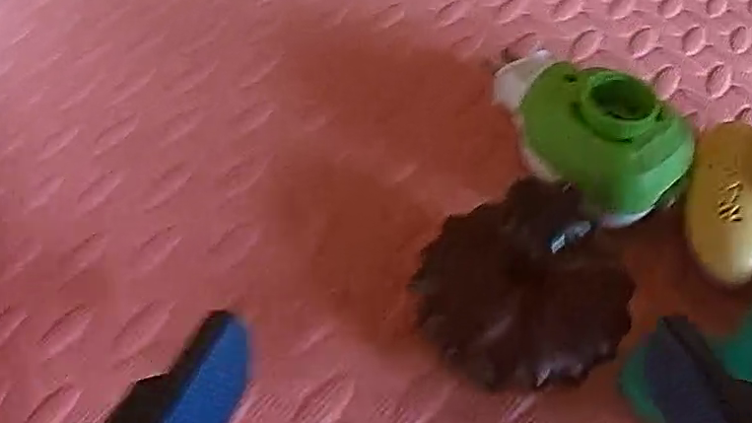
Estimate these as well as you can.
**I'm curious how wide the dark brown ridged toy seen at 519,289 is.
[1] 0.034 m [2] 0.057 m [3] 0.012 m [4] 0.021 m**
[2] 0.057 m

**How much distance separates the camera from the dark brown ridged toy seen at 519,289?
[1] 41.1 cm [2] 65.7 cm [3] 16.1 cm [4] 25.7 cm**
[3] 16.1 cm

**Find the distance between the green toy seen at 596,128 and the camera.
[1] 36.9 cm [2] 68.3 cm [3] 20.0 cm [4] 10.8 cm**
[3] 20.0 cm

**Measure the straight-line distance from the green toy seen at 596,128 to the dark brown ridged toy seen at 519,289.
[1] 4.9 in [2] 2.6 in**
[2] 2.6 in

